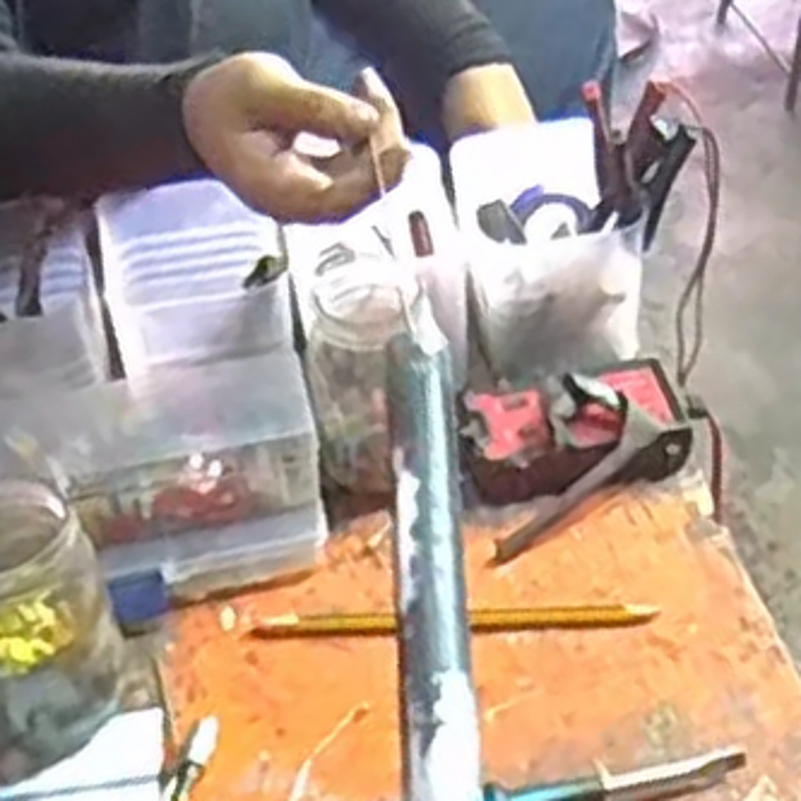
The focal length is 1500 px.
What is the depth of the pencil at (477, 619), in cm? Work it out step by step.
Opposite edges: (251, 629), (658, 614)
True size across the view ≈ 18.1 cm
Size in pixels = √((658 − 251)² + (629 − 614)²) = 407 px
Distance = focal length × true size / size in pixels = 1500 × 18.1 / 407 = 66.7 cm
